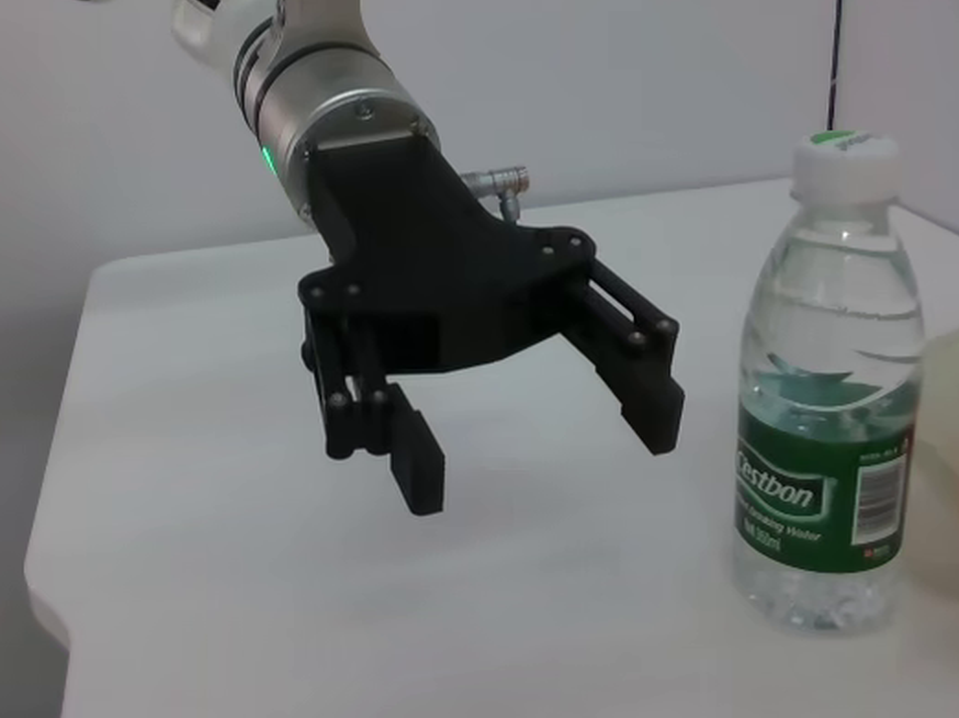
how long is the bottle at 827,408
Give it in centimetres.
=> 17.8
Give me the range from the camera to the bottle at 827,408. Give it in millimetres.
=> 373
